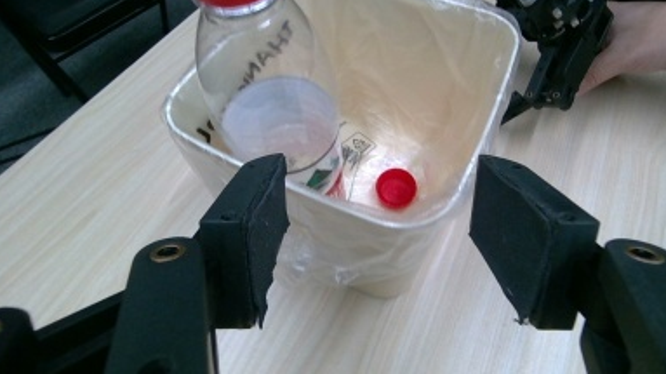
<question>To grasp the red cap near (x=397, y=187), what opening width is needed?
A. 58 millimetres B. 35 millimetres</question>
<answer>B. 35 millimetres</answer>
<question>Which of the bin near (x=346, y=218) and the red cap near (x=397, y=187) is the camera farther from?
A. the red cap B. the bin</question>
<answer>A. the red cap</answer>
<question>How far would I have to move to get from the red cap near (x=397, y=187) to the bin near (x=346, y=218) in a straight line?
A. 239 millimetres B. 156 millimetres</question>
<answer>B. 156 millimetres</answer>
